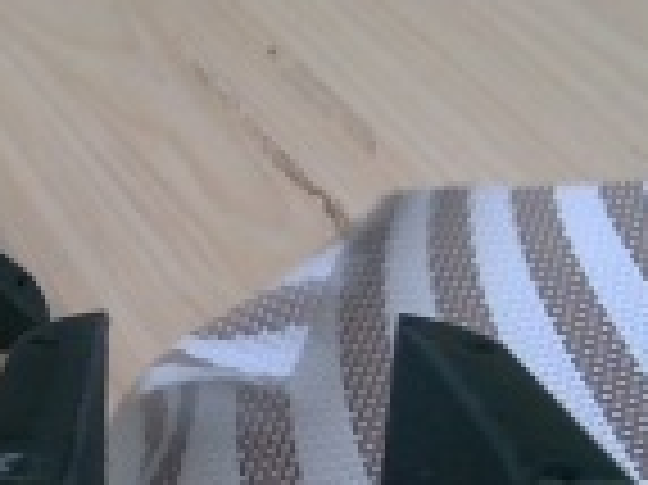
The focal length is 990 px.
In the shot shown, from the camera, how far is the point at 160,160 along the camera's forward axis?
0.937 ft

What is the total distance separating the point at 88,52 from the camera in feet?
1.058

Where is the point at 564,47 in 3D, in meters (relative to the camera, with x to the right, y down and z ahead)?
(0.070, -0.058, 0.320)

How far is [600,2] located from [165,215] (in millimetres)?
159

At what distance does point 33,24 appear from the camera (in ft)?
1.096

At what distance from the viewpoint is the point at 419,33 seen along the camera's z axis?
1.070 ft

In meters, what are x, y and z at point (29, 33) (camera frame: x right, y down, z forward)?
(-0.101, -0.072, 0.331)

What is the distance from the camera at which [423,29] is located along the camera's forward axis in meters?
0.327

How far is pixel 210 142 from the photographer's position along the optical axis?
29.1cm

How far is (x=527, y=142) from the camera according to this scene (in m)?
0.289

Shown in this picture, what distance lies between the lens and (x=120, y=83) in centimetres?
31.1

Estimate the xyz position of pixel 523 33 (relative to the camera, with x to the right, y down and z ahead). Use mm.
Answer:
(59, -64, 325)

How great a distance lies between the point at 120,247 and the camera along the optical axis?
0.859 ft
